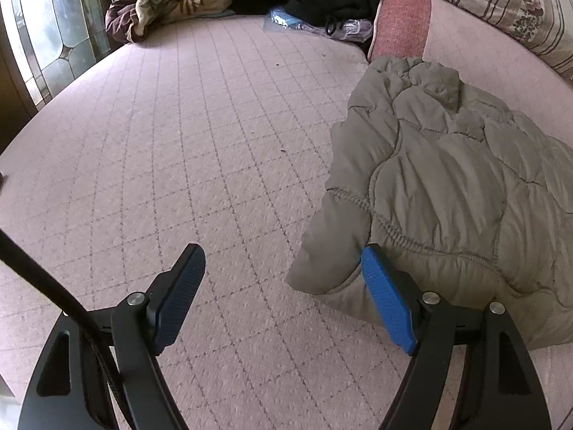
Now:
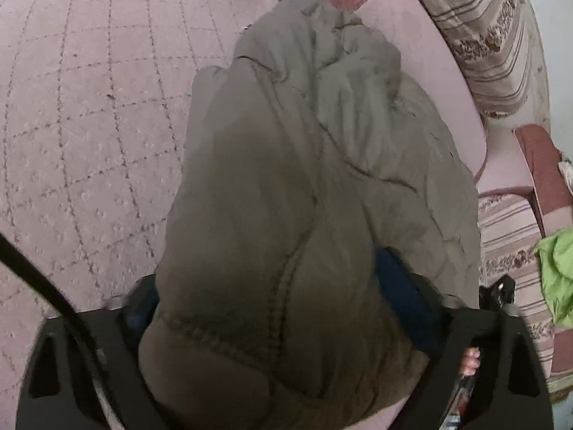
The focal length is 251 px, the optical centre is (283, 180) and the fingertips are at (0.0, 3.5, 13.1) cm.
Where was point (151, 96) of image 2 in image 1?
[307, 147]
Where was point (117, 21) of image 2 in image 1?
[269, 110]
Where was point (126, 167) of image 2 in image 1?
[301, 183]
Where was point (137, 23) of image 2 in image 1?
[282, 109]
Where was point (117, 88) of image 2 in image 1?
[285, 146]
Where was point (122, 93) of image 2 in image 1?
[289, 148]
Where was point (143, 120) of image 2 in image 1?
[306, 160]
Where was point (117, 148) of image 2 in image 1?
[294, 175]
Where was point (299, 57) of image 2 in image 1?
[380, 95]
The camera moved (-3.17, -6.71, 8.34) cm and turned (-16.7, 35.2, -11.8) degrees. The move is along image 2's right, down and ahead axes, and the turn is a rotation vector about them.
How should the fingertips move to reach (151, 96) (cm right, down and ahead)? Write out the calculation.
Same point in image 1: (307, 147)
Lens distortion: too large to triangulate
Depth ≈ 13.5 cm
Right of the camera ≈ -8.3 cm
Down from the camera ≈ -5.2 cm
From the fingertips = (right, down, depth) − fingertips = (-8.3, -5.2, 13.5) − (0.0, 3.5, 13.1) = (-8.3, -8.7, 0.4) cm
Between the fingers? no
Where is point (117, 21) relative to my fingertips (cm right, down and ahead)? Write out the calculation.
Same point in image 1: (269, 110)
Lens distortion: too large to triangulate
Depth ≈ 12.4 cm
Right of the camera ≈ -12.0 cm
Down from the camera ≈ -11.5 cm
From the fingertips = (right, down, depth) − fingertips = (-12.0, -11.5, 12.4) − (0.0, 3.5, 13.1) = (-12.0, -15.0, -0.7) cm
Between the fingers? no
